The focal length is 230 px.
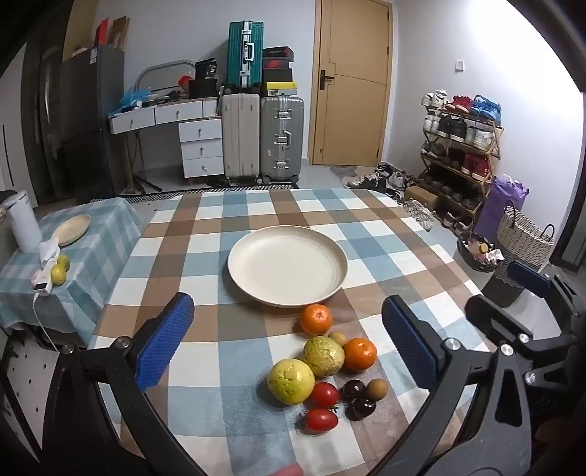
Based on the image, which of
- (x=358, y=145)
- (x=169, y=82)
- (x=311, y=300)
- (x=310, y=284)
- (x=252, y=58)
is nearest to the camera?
(x=311, y=300)

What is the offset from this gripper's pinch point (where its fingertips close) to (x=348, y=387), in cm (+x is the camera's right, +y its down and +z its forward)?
(6.5, 13.6, 6.1)

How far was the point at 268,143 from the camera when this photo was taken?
5.550 ft

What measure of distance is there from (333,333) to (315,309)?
39mm

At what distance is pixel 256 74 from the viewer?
4.730 feet

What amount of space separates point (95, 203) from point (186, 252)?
792 millimetres

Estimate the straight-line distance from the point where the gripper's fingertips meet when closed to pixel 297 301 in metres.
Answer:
0.201

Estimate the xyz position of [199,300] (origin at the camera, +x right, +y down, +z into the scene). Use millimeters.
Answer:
(-133, 107, 311)

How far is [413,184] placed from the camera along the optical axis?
5.732 ft

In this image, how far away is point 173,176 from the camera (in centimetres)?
193.8

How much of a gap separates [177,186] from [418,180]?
2060 mm

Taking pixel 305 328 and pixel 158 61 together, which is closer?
pixel 305 328

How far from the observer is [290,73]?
1.541m

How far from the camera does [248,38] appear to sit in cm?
123.6

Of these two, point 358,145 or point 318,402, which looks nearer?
point 318,402

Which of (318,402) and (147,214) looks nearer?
(318,402)

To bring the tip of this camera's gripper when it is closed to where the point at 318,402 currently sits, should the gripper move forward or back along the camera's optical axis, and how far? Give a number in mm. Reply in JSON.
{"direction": "forward", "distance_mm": 47}

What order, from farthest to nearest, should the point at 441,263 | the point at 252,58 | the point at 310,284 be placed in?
the point at 252,58 > the point at 441,263 > the point at 310,284

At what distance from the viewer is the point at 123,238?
74.5 centimetres

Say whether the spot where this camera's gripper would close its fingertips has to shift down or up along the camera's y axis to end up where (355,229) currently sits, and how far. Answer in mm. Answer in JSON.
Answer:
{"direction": "up", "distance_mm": 35}

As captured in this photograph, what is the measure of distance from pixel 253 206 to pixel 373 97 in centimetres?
232.7

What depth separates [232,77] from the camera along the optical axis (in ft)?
4.596

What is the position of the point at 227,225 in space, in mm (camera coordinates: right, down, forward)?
(-135, -10, 491)

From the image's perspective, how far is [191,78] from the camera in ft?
4.873

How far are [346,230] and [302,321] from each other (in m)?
0.275

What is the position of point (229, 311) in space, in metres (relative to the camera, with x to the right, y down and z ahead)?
(-0.083, 0.117, 0.299)

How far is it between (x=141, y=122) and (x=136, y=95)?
14.82 inches
